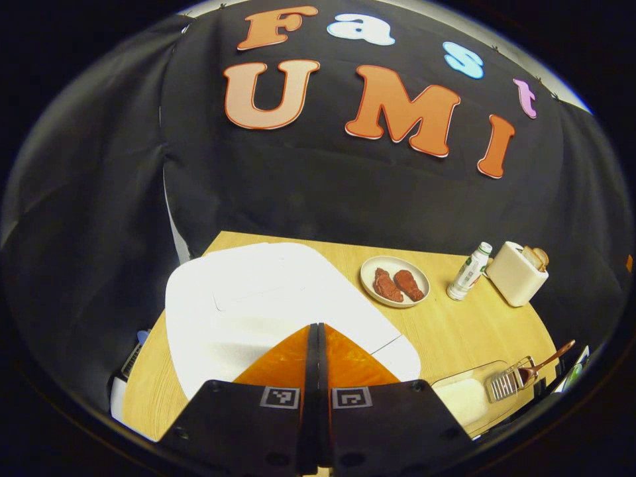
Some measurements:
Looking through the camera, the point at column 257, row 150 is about 0.563m away.
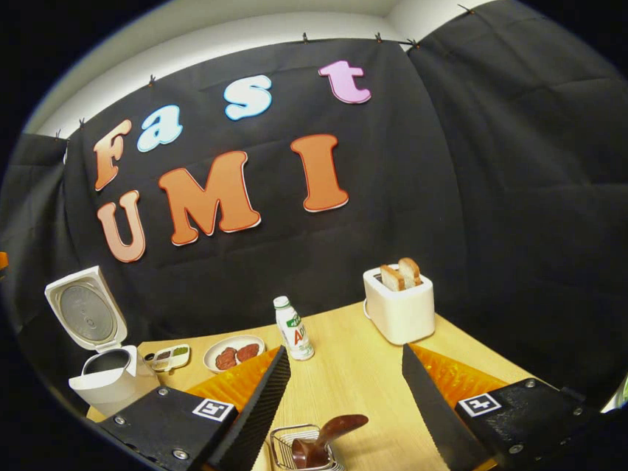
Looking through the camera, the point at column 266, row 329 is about 0.730m away.
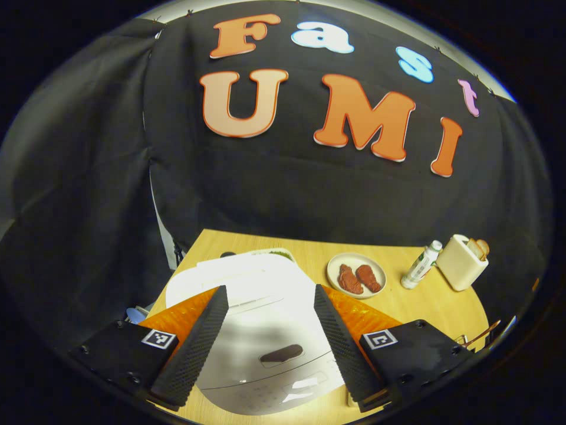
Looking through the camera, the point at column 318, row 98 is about 0.446m away.
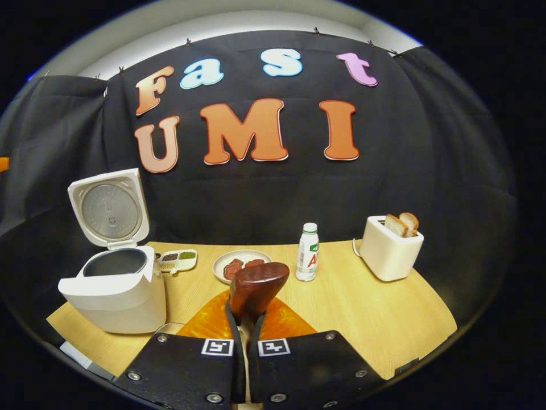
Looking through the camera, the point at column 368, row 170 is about 0.684m away.
